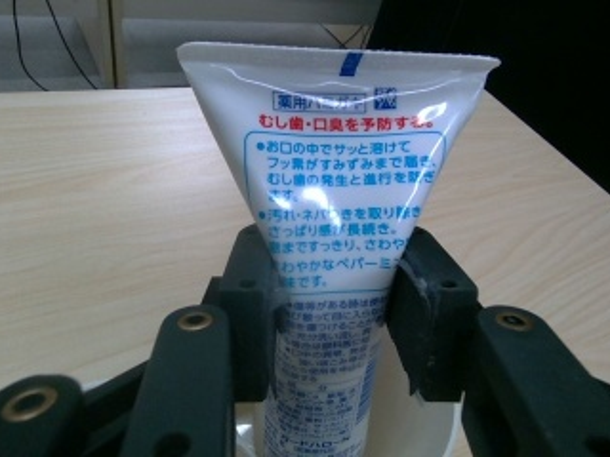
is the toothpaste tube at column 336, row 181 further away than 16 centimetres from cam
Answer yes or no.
No.
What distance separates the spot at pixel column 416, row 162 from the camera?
8.5 centimetres.
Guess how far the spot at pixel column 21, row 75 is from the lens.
121.1 centimetres.
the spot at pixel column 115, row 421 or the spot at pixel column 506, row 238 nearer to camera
The spot at pixel column 115, row 421.
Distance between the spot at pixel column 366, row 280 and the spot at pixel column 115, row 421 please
5.2 centimetres.
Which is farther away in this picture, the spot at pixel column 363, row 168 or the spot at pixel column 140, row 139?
The spot at pixel column 140, row 139.
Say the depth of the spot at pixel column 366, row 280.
8.6 centimetres.
